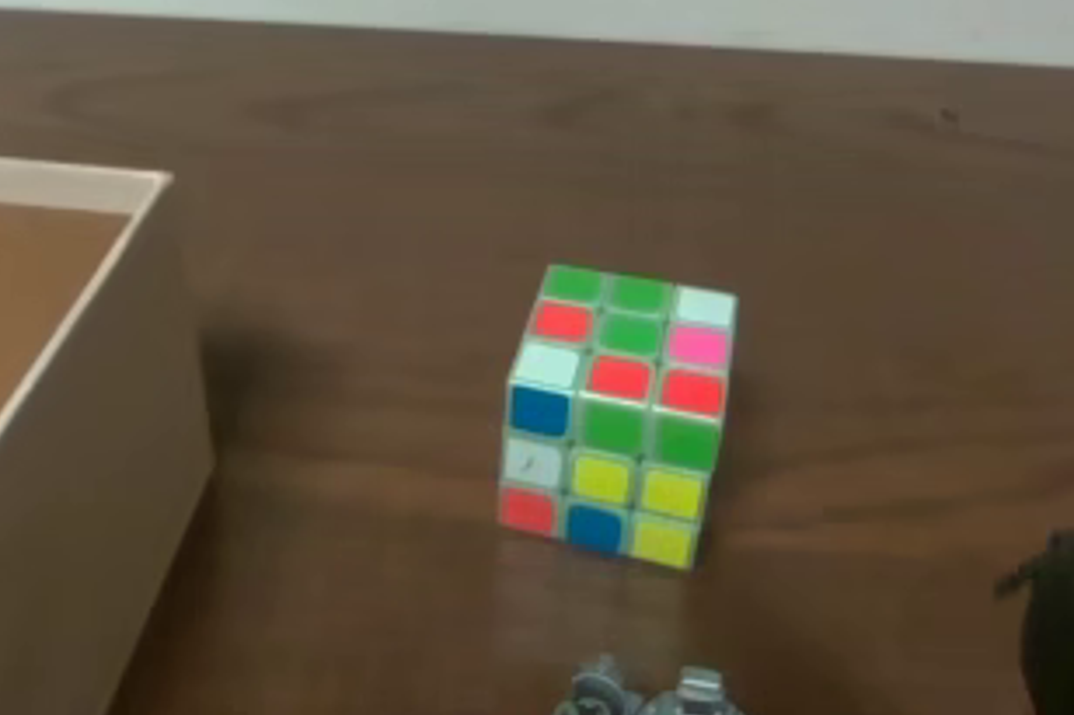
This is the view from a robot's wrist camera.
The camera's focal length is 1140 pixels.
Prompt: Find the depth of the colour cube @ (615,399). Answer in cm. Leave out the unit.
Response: 28.3

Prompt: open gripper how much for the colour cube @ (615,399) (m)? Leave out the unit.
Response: 0.054

